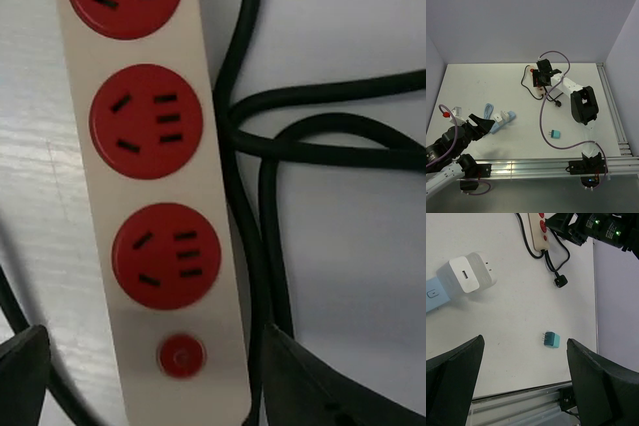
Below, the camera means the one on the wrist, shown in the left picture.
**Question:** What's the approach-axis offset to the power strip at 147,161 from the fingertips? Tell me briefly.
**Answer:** Around 5.3 centimetres to go.

